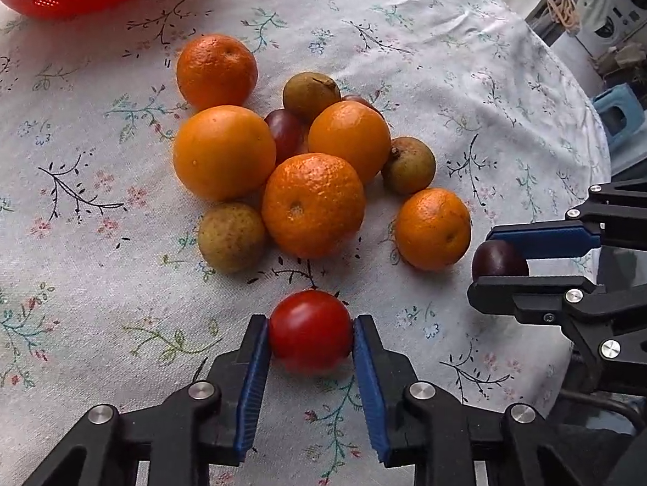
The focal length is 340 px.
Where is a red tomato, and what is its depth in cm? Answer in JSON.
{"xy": [310, 325], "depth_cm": 10.7}
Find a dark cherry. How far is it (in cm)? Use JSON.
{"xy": [496, 258], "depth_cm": 13.5}
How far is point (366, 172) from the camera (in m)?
0.141
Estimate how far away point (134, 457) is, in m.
0.063
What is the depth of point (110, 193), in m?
0.127
